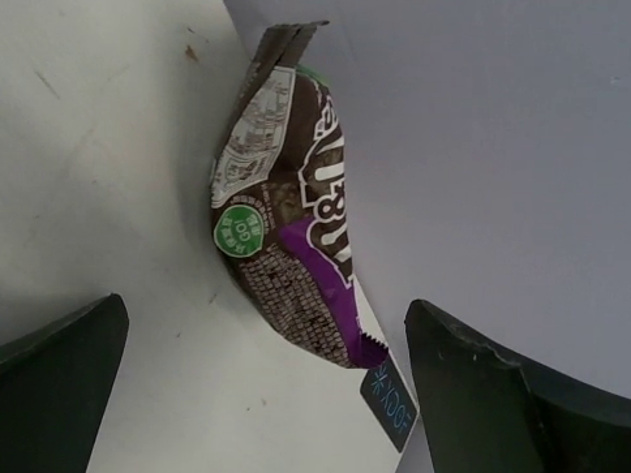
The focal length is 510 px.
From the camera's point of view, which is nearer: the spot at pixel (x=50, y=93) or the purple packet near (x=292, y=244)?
spot at pixel (x=50, y=93)
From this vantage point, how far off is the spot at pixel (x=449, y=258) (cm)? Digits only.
22.7
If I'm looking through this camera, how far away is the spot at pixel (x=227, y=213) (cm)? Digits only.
14.8
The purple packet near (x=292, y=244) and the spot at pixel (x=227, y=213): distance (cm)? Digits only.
2.2
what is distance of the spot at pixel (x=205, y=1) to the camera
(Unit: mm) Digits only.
154
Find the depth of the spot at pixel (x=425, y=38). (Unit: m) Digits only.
0.149
